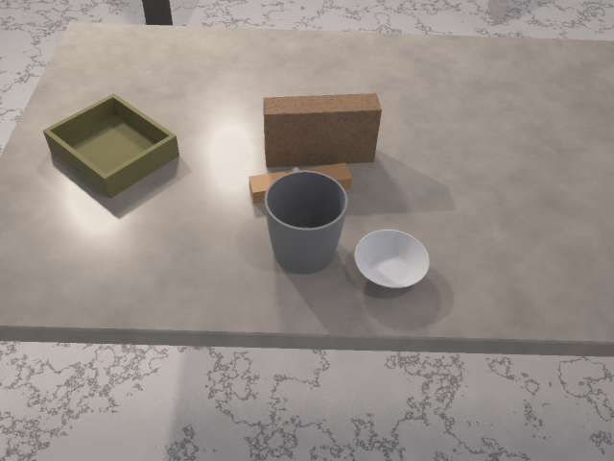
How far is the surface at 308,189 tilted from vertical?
5 deg.
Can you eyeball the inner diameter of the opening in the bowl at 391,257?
8.2 cm.
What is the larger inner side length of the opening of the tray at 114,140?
12.1 cm.
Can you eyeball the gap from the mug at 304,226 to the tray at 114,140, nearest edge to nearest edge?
17.8 cm.
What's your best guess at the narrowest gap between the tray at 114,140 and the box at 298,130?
11.5 cm.
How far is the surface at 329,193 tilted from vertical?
4 deg.
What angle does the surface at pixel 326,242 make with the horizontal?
85 deg.
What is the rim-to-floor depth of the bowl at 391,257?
2.0 cm.
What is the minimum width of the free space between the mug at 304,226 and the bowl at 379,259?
2.1 cm.
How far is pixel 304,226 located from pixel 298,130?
12.6 cm.
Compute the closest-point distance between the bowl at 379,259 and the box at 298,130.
14.4 cm.
